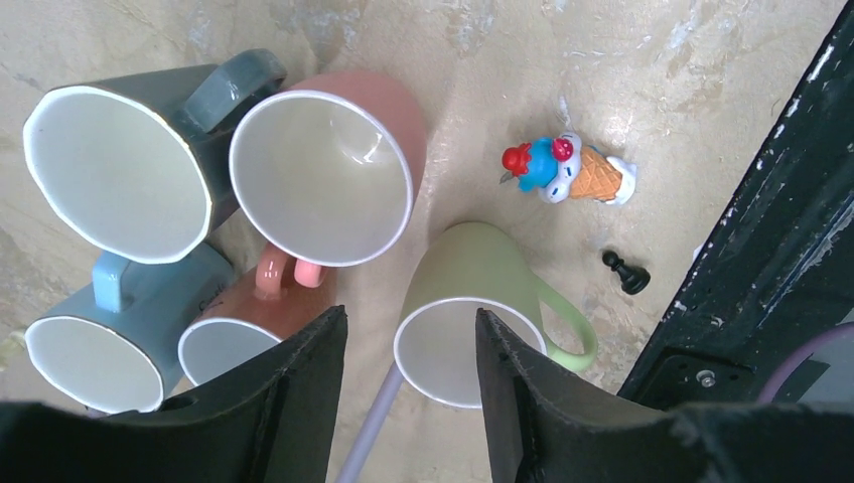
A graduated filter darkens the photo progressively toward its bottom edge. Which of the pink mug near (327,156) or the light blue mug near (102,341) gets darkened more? the light blue mug
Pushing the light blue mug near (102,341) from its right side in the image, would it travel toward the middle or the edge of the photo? the edge
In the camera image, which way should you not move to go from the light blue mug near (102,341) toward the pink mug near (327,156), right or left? left
